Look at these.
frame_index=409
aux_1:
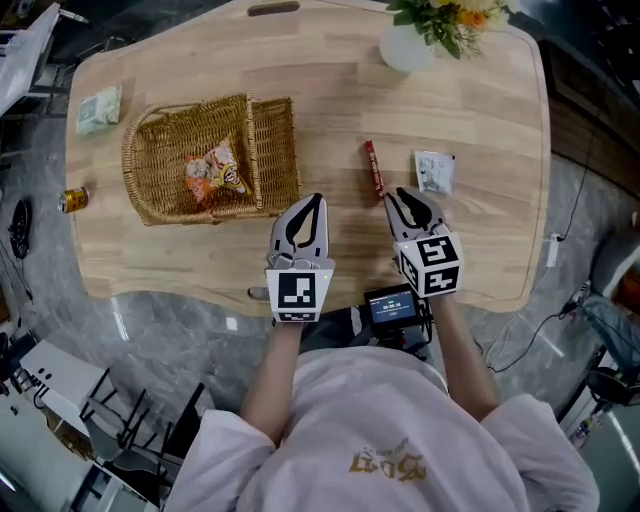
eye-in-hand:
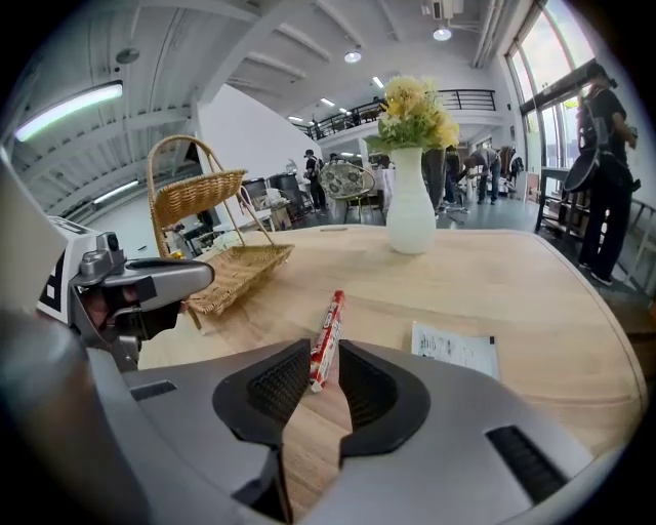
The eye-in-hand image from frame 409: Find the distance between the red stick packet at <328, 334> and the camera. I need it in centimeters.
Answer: Approx. 15.0 centimetres
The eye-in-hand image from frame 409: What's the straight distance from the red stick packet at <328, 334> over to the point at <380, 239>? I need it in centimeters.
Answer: Approx. 31.5 centimetres
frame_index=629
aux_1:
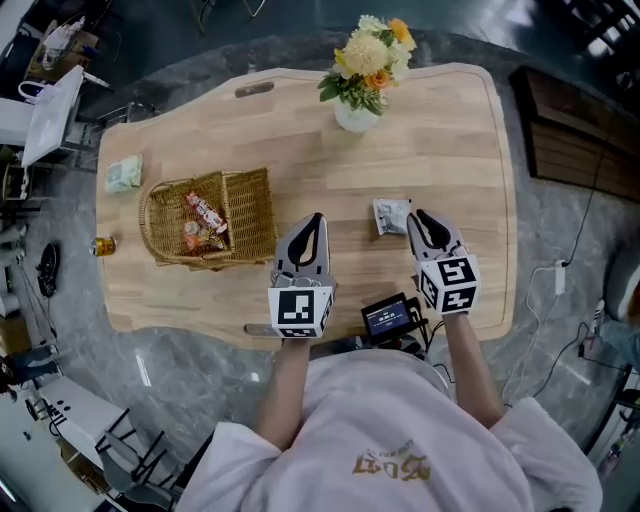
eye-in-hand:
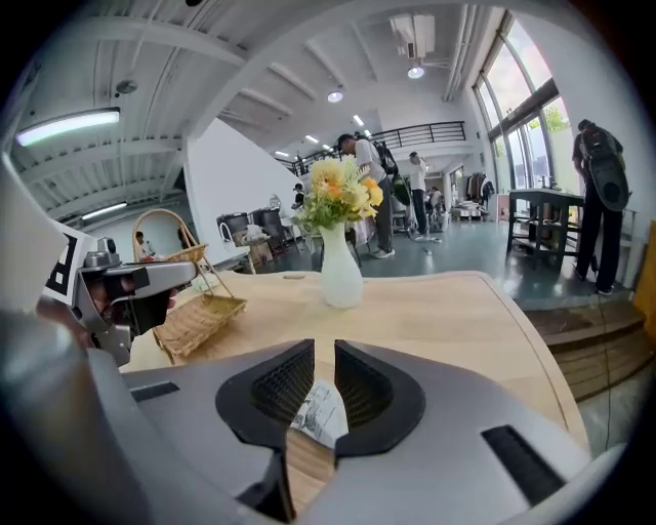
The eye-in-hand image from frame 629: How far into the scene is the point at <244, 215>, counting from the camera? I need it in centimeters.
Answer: Approx. 254.7 centimetres
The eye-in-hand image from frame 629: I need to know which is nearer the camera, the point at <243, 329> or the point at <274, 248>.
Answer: The point at <243, 329>
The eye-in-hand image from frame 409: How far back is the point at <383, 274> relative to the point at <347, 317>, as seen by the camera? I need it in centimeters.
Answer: Approx. 6.6 centimetres
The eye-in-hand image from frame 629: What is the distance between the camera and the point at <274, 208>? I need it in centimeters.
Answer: Approx. 315.4 centimetres
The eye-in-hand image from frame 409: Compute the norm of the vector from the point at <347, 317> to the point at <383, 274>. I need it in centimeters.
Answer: Approx. 11.0 centimetres
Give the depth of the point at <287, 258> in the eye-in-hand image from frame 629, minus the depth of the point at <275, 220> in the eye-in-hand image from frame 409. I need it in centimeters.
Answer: 39.2 centimetres
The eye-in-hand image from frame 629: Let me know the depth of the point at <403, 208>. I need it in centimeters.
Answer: Approx. 252.4 centimetres
